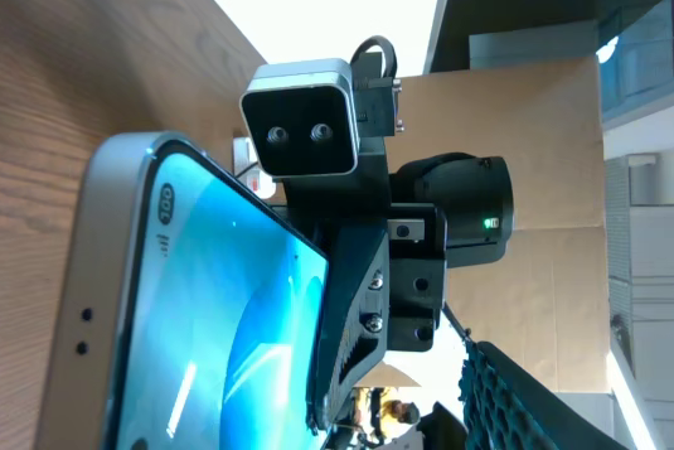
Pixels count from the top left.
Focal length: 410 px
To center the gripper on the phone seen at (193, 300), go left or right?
Going by the photo, left.

